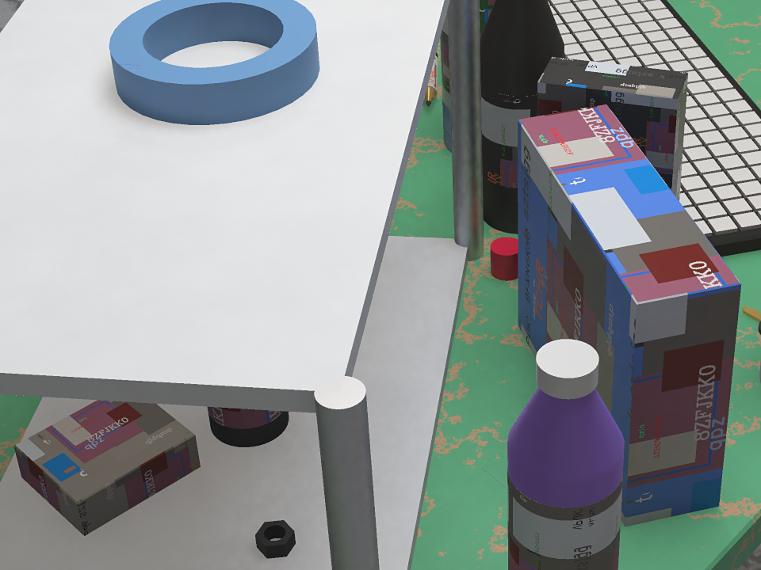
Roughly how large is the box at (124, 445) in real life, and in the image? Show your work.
Real size ~ 8.9 cm
Endpoints: (41, 495), (172, 417)
Size in pixels = sqrt((172 - 41)**2 + (495 - 417)**2) = 152 px
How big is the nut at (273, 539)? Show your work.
Real size ~ 2.1 cm
Endpoints: (256, 541), (294, 537)
Size in pixels = sqrt((294 - 256)**2 + (541 - 537)**2) = 38 px
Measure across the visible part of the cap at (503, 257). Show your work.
Real size ~ 3.1 cm
Endpoints: (503, 237), (503, 280)
Size in pixels = 280 - 237 = 43 px
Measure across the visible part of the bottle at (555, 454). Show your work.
Real size ~ 5.7 cm
Endpoints: (507, 454), (623, 454)
Size in pixels = 623 - 507 = 116 px
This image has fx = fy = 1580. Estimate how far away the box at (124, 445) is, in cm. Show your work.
Distance = focal length * real size / size in pixels = 1580 * 8.9 / 152 = 92.5 cm
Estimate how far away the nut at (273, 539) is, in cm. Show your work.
Distance = focal length * real size / size in pixels = 1580 * 2.1 / 38 = 87.3 cm
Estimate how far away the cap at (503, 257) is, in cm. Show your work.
Distance = focal length * real size / size in pixels = 1580 * 3.1 / 43 = 113.9 cm
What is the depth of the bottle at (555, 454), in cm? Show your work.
Distance = focal length * real size / size in pixels = 1580 * 5.7 / 116 = 77.6 cm
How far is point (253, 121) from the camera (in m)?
0.821
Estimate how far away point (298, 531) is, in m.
0.905
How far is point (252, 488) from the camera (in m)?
0.936
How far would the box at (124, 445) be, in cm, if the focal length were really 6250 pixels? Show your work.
Distance = focal length * real size / size in pixels = 6250 * 8.9 / 152 = 366.0 cm
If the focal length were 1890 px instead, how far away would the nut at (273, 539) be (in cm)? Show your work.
Distance = focal length * real size / size in pixels = 1890 * 2.1 / 38 = 104.4 cm
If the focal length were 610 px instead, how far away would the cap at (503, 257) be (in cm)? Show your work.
Distance = focal length * real size / size in pixels = 610 * 3.1 / 43 = 44.0 cm
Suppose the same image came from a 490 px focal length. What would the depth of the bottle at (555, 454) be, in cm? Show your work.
Distance = focal length * real size / size in pixels = 490 * 5.7 / 116 = 24.1 cm
